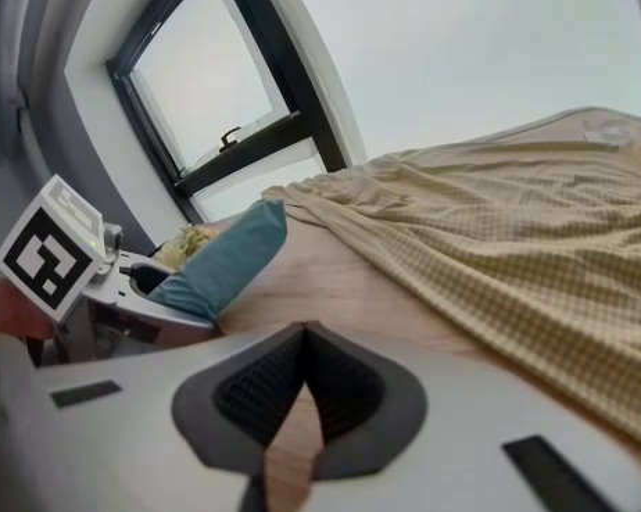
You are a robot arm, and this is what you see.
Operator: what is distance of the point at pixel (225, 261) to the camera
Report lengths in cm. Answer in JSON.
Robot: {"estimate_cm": 19.5}
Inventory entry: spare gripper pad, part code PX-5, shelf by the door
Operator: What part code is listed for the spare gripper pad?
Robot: Part code PX-5
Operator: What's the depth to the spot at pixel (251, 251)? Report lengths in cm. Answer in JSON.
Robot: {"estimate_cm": 20.6}
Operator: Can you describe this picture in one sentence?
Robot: A wide-angle view past a gripper shows a checked yellowish cloth spread over a pale surface, a second gripper with a black-and-white square marker near a blue-green item, and a dark-framed window behind.
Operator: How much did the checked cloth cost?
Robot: The photo doesn't show what the cloth cost, so I can't tell.
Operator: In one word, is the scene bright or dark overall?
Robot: Bright
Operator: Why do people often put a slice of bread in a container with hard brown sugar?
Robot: The sugar takes up moisture from the bread and softens again.
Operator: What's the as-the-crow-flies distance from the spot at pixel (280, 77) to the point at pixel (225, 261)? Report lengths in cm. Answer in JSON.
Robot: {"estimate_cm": 67.9}
